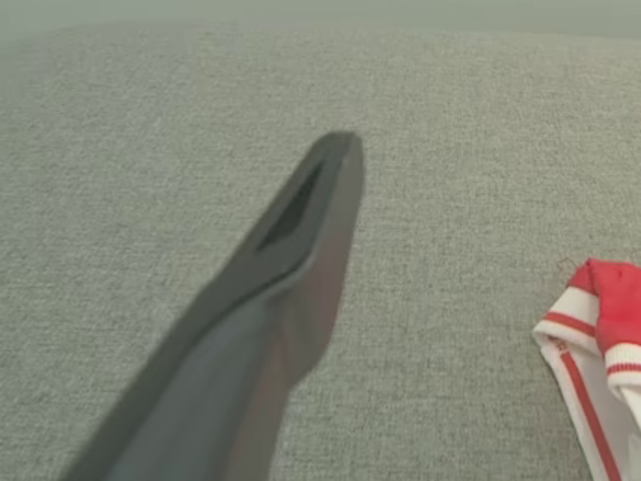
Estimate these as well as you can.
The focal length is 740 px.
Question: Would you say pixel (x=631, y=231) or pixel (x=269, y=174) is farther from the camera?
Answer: pixel (x=269, y=174)

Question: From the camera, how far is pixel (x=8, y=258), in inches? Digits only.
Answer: 12.4

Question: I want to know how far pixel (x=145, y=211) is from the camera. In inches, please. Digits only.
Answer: 12.8

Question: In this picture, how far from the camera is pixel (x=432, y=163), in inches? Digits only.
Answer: 13.1

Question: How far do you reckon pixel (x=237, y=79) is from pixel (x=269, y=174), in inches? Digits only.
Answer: 3.8

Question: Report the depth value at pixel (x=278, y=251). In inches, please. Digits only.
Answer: 3.4

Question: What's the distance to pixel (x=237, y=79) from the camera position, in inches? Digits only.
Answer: 16.1

